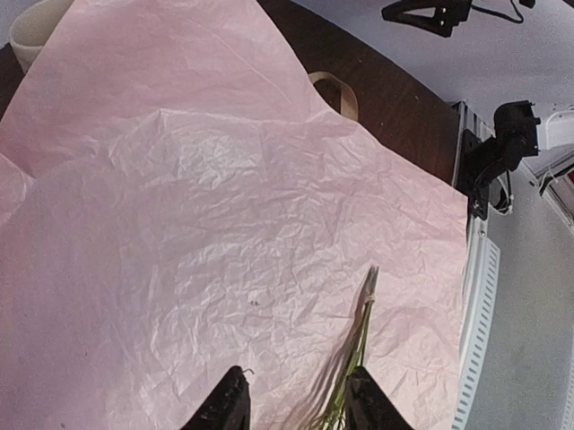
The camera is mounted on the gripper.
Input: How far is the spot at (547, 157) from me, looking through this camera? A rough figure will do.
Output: 52 cm.
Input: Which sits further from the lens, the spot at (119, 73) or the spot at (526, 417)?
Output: The spot at (526, 417).
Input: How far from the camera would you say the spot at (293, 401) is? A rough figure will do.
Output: 23 cm.
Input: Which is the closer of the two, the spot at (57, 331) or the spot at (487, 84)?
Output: The spot at (57, 331).
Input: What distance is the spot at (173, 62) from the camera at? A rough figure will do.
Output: 22 cm.
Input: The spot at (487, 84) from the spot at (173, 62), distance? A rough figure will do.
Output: 60 cm.
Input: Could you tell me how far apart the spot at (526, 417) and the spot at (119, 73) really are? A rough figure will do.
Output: 67 cm.
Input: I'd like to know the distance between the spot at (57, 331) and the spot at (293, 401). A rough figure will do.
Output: 21 cm.
